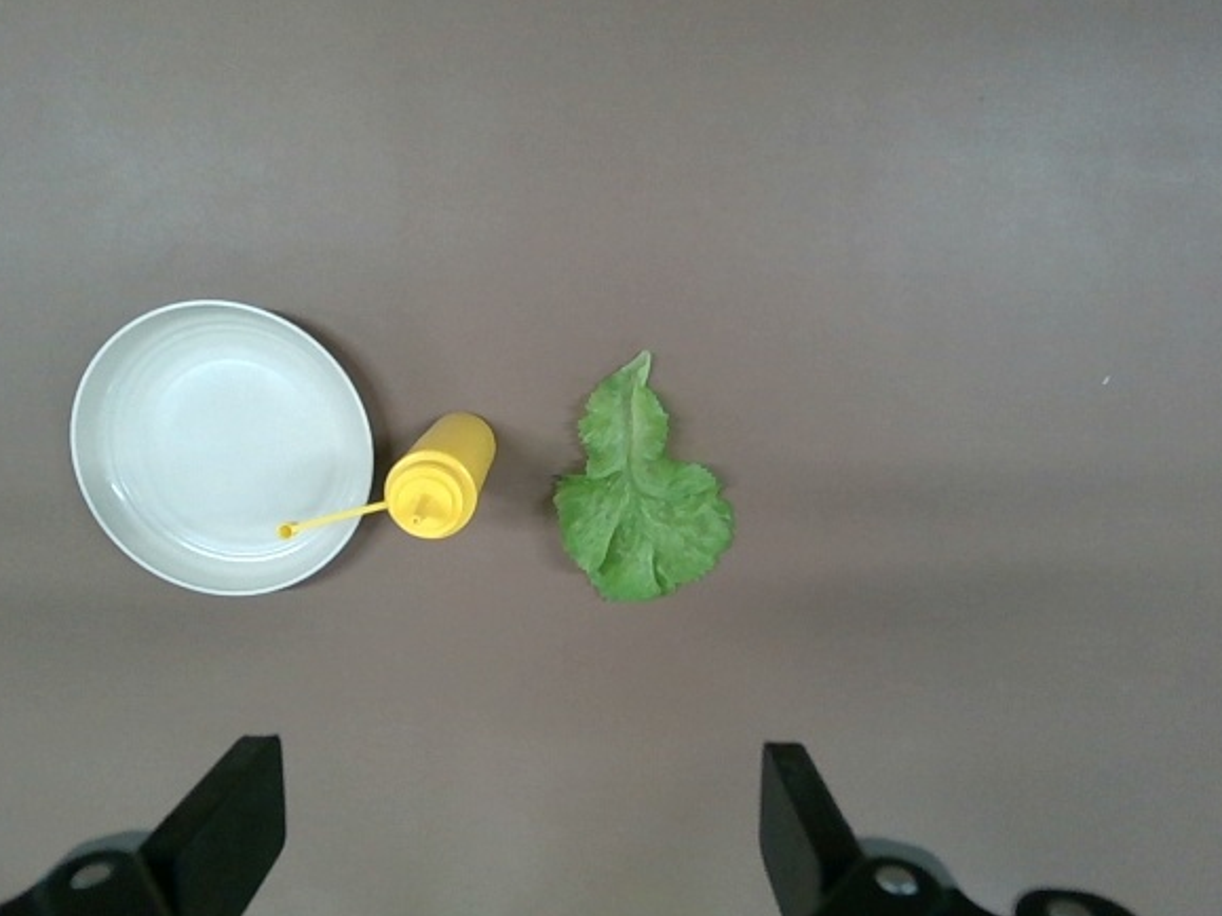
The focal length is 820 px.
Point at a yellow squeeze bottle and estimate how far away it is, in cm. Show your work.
Pixel: (435, 482)
Edge pixels: (413, 445), (476, 508)
Span in the image = √((476 − 413)² + (508 − 445)²) = 89 px
Real span ≈ 4.6 cm
Depth = focal length × real span ÷ span in the image = 820 × 4.6 ÷ 89 = 42.4 cm
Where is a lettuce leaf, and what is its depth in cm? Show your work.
Pixel: (646, 518)
Edge pixels: (587, 412), (679, 586)
Span in the image = √((679 − 587)² + (586 − 412)²) = 197 px
Real span ≈ 13.8 cm
Depth = focal length × real span ÷ span in the image = 820 × 13.8 ÷ 197 = 57.4 cm
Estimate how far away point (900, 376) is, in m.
0.556
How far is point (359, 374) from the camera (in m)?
0.552
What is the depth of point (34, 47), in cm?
50.8
